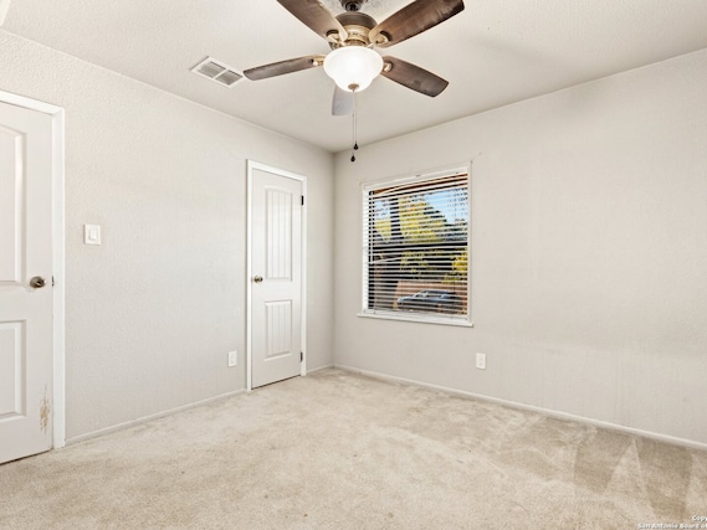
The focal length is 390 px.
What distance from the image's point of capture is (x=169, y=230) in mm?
2971

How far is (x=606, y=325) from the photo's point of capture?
109 inches

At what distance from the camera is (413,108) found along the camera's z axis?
3.24 m

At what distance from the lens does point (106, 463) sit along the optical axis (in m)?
2.19

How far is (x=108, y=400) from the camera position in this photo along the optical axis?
2.60 metres

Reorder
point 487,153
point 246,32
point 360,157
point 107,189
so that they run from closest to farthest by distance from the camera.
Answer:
point 246,32 → point 107,189 → point 487,153 → point 360,157

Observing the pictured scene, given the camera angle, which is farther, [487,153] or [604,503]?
[487,153]

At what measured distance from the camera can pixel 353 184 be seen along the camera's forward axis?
4309 millimetres

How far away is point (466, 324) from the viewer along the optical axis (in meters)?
3.44

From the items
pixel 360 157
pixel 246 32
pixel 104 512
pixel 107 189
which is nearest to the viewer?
pixel 104 512

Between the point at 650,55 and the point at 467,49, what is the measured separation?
119cm

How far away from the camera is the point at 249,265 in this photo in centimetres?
355

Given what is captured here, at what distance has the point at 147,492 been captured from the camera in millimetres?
1917

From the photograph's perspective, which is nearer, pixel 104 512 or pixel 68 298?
pixel 104 512

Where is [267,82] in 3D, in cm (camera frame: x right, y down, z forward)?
(-62, -132, 279)

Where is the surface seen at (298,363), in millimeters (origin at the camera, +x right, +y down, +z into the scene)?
(-575, 1029, 4061)

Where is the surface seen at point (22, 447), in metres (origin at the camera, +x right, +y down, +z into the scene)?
(-1.93, 1.06, 2.23)

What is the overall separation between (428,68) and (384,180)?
4.85 ft

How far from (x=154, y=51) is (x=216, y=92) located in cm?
58

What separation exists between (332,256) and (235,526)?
305 cm

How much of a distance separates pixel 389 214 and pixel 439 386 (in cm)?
177

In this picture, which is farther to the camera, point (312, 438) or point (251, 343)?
point (251, 343)

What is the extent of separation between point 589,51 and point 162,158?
3005 millimetres
